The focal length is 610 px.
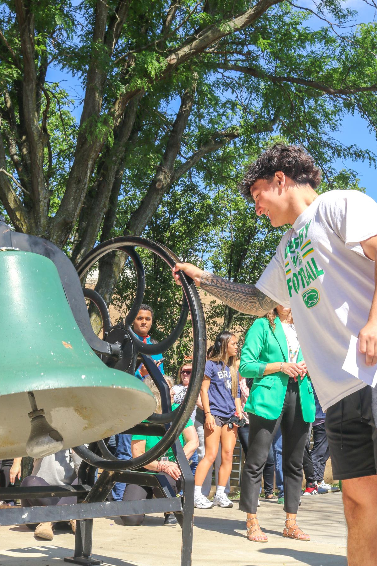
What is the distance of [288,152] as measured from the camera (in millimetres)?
2760

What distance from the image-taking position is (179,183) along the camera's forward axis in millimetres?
14158

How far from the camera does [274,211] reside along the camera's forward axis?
267cm

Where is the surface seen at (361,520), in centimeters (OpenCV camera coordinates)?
(63, 87, 222)

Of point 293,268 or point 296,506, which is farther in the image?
point 296,506

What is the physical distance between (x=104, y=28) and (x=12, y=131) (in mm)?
2026

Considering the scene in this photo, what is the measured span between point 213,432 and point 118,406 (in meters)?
3.96

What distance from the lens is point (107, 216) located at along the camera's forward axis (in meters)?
9.91

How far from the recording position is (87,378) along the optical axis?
1.85 meters

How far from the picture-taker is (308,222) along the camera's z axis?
94.6 inches

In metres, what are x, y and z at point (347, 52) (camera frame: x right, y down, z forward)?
(2.49, -3.60, 9.66)

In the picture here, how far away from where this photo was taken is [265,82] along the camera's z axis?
9.56m

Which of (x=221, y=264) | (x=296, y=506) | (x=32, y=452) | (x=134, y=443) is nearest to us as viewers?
(x=32, y=452)

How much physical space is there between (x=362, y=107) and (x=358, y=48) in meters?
0.89

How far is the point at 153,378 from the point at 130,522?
232 cm

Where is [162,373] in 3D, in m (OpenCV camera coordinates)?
(-0.15, 0.51, 3.42)

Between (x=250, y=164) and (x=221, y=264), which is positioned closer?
(x=250, y=164)

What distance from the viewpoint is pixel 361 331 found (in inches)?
79.2

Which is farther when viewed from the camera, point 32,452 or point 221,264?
point 221,264

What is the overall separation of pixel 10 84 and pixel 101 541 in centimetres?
656

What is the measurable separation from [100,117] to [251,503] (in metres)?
5.17

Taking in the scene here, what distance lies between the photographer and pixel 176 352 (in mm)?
15368

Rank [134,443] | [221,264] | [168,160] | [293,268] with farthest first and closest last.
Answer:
[221,264] → [168,160] → [134,443] → [293,268]
